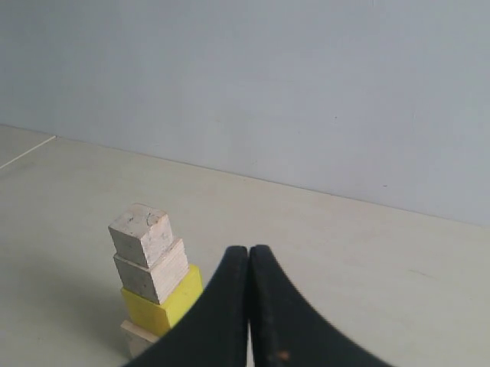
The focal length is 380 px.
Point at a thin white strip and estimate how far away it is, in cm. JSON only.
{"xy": [53, 137], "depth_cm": 103.9}
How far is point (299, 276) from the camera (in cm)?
57.0
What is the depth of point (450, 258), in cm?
57.9
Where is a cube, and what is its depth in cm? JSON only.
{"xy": [142, 236], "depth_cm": 33.6}
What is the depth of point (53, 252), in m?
0.655
